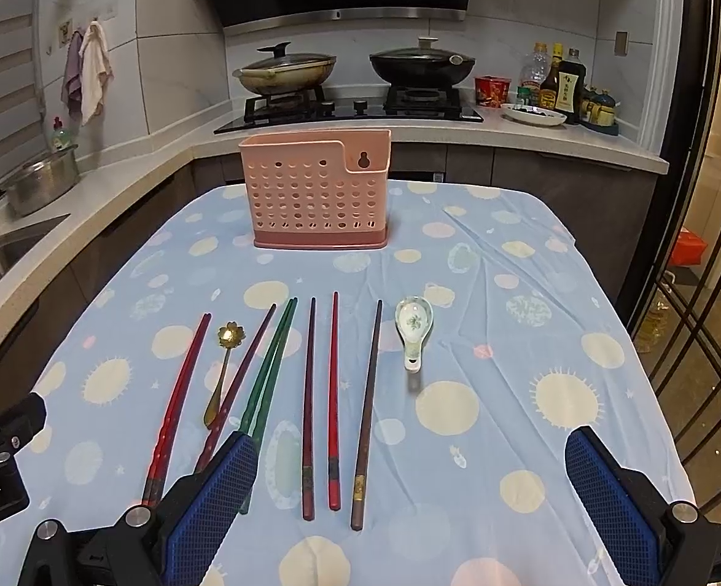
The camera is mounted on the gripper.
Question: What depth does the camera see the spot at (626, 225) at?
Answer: Depth: 92.0 cm.

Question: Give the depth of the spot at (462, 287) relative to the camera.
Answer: It's 41.5 cm away.

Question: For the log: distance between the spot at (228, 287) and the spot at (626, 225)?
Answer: They're about 107.3 cm apart.

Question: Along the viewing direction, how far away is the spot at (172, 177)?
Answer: 85.2 cm, roughly.

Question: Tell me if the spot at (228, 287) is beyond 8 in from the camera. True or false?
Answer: true

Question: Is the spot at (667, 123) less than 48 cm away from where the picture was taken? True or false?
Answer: false

